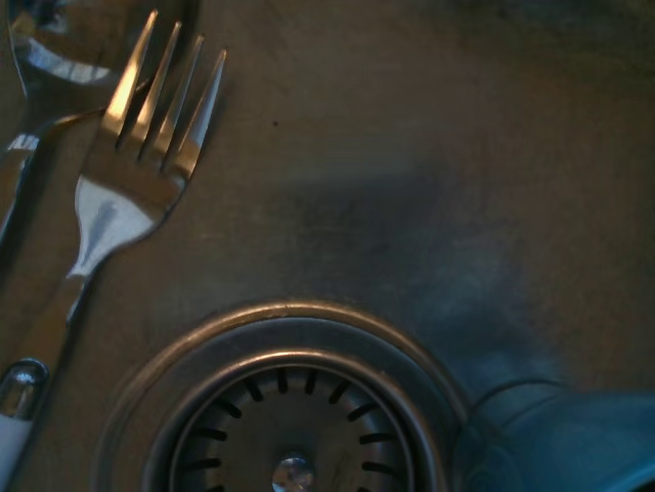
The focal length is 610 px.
What's the depth to the metal fork at 123,194? Report lengths in meters. No need to be exact. Answer: roughly 0.18 m
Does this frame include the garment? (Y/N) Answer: N
Point to the drain strainer, then give the depth in meters. Answer: 293,411, 0.19 m
Tell me the distance between the camera and point 49,37. Report lengths in meters. No need to be exact. Answer: roughly 0.16 m
Estimate the true distance between point 86,319 and point 551,287. Report lengths in meters. No need to be exact. Answer: roughly 0.14 m
